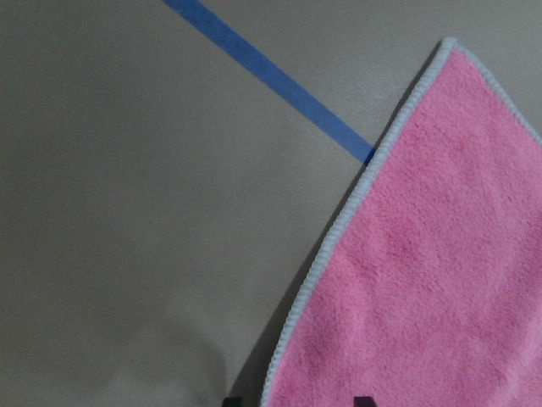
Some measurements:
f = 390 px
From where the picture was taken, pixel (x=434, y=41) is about 20 cm away.
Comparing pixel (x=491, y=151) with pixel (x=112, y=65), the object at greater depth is pixel (x=491, y=151).
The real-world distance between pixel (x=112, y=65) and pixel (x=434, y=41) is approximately 16 cm.
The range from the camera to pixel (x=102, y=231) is 15 cm.
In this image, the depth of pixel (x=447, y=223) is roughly 21 cm.
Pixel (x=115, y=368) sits 15 cm from the camera.
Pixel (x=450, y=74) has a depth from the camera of 21 cm.
